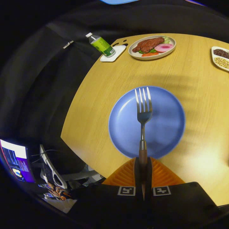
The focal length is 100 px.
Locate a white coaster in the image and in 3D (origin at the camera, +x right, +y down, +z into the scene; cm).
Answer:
(118, 50), at (-0.5, -38.1, 45.3)

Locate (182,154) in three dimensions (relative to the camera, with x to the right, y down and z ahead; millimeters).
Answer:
(148, 106, 181)

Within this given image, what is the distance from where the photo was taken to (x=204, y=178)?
0.126 meters

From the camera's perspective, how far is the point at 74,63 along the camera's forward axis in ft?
2.538

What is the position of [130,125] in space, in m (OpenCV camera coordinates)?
(0.042, 0.033, 0.280)

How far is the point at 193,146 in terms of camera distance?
0.565 ft

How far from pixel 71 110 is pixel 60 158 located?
2.363ft

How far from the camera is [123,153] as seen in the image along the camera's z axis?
24.8 cm

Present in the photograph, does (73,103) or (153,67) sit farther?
(73,103)

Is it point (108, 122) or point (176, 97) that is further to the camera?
point (108, 122)

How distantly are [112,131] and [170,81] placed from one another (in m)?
0.233

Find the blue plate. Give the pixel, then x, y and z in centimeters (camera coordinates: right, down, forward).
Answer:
(123, 127), at (2.3, 4.1, 29.0)

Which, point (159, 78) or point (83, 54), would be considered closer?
point (159, 78)

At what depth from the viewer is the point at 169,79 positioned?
0.256 metres

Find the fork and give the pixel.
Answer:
(143,110)

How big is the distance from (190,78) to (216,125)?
0.539ft

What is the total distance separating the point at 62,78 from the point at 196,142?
0.971 m

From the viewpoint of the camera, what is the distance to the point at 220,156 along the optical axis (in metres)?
0.120

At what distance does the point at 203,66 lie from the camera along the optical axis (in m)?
0.197

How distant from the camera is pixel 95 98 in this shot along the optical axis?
411 mm

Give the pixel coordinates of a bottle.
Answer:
(101, 44)
